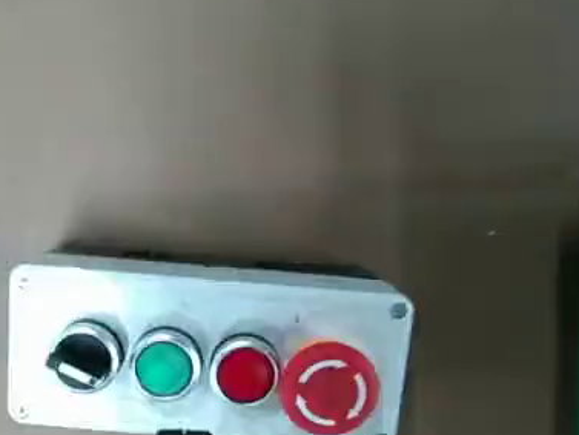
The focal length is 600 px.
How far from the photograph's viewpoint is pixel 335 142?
31.1 cm

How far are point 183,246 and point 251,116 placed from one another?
2.95 inches

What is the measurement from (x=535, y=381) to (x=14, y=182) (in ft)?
0.975

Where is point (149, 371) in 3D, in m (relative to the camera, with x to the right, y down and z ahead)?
(-0.056, 0.062, 0.231)

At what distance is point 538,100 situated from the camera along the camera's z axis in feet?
1.053

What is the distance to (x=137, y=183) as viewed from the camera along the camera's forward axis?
0.302 m

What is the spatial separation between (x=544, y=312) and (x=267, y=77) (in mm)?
191

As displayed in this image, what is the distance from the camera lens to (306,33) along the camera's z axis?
0.305 metres

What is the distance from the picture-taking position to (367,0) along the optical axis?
30.7 cm

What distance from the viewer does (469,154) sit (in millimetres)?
319

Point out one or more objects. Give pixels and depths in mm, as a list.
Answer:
- grey control box (208,354): 244 mm
- red button (246,372): 236 mm
- green button (165,366): 233 mm

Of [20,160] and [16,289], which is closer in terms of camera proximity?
[16,289]

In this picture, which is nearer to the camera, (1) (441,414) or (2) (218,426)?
(2) (218,426)

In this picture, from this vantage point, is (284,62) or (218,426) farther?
(284,62)

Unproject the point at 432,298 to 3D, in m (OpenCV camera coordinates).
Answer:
(0.075, 0.044, 0.324)

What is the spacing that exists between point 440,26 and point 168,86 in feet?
0.450

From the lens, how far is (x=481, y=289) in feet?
1.070

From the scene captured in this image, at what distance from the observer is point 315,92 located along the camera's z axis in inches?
12.13
